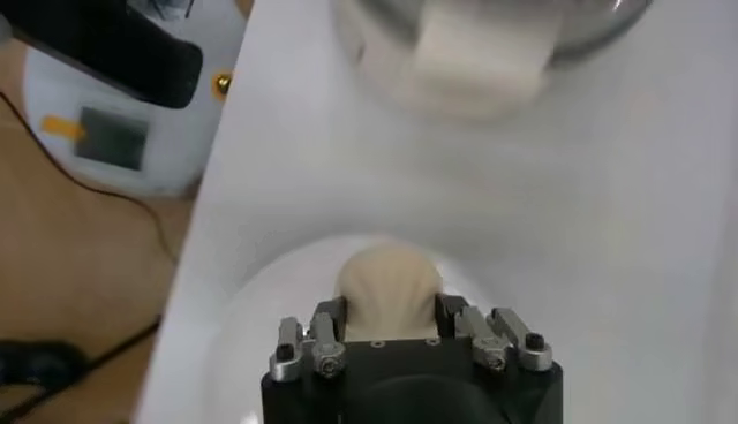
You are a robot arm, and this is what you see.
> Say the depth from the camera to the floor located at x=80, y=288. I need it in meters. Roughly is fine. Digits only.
1.08
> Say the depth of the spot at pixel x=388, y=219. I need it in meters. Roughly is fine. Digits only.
0.42
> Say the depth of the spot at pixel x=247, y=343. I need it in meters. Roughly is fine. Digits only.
0.39
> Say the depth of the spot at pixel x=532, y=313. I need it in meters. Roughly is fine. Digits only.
0.43
